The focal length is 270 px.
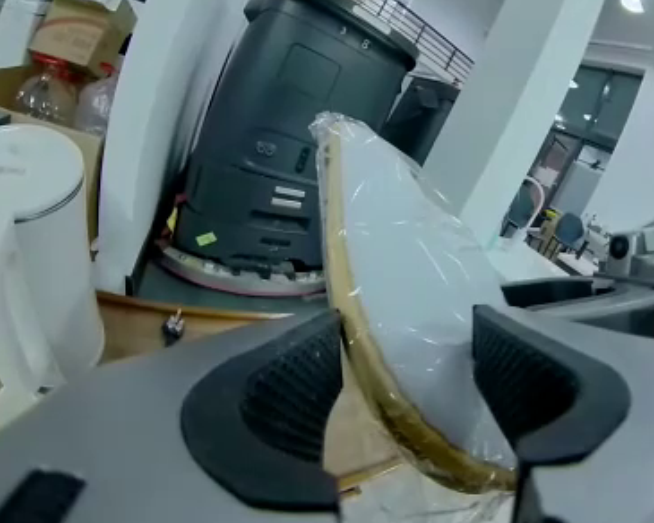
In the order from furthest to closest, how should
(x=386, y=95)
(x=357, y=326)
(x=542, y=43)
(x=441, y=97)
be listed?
1. (x=441, y=97)
2. (x=386, y=95)
3. (x=542, y=43)
4. (x=357, y=326)

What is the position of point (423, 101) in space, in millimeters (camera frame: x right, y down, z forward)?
(381, -666, 936)

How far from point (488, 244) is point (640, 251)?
81.4 centimetres

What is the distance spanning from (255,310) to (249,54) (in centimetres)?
79.0

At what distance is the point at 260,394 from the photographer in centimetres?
6.9

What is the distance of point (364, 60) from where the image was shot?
649 millimetres

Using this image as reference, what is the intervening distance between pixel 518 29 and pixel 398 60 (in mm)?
398

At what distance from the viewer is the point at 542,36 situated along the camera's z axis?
1.246ft

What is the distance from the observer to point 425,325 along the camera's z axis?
0.106 m

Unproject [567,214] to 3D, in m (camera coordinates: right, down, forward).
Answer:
(3.264, -0.474, 2.738)

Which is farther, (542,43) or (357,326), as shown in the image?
(542,43)

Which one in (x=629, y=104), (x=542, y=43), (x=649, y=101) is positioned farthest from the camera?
(x=629, y=104)

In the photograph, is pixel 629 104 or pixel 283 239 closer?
pixel 283 239

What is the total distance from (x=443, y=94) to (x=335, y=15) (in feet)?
1.892

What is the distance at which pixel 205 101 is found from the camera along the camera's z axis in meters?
1.272

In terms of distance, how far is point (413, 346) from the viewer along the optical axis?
0.104 m

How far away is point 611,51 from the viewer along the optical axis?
235.7 cm

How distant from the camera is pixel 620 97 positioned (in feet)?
8.729

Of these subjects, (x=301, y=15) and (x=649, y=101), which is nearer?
(x=301, y=15)

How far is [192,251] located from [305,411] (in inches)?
36.35

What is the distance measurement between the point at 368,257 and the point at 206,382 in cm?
7.1

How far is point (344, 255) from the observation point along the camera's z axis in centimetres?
11.0

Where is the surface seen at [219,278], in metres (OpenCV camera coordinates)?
(-0.354, 0.064, 0.933)
